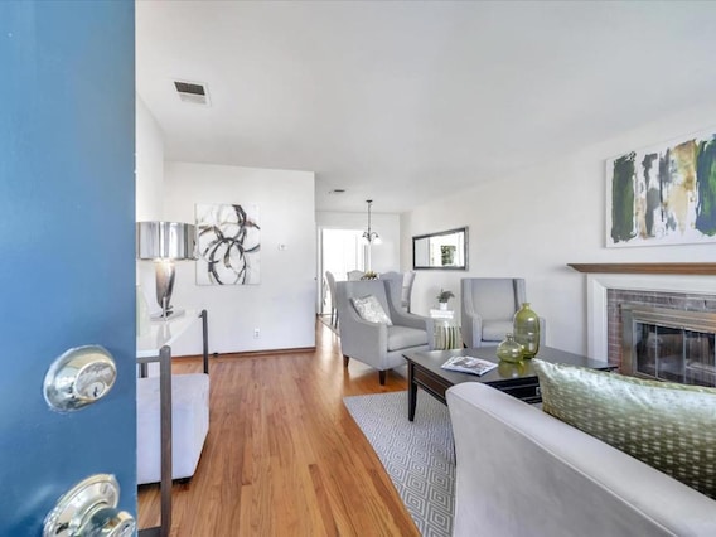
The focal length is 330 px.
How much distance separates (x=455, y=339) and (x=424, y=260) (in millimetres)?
3226

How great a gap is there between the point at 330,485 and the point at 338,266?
20.3ft

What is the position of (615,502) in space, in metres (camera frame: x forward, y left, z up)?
(0.66, -0.49, -0.44)

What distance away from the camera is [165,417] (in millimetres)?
1301

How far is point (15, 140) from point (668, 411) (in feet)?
3.79

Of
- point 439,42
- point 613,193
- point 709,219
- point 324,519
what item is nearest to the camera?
point 324,519

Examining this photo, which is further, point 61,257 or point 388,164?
point 388,164

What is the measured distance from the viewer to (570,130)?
3095mm

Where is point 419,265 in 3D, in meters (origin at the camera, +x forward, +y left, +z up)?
(7.01, -1.26, 0.07)

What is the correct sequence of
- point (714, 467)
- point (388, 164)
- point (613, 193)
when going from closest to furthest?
point (714, 467)
point (613, 193)
point (388, 164)

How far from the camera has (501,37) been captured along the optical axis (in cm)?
180

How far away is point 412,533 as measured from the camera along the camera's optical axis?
138 centimetres

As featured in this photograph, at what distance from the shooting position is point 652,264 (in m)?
2.89

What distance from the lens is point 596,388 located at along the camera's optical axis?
2.77 feet

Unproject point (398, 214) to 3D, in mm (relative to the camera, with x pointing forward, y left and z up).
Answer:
(7713, -925, 1236)

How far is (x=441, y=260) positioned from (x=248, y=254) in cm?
369

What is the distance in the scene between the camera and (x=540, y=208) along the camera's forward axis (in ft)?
13.5

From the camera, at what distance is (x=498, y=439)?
0.95 m

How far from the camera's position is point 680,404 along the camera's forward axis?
2.45 ft

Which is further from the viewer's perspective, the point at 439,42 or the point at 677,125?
the point at 677,125

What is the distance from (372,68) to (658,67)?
176 cm

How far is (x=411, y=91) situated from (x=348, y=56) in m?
0.59

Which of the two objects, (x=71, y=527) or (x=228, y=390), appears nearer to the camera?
(x=71, y=527)
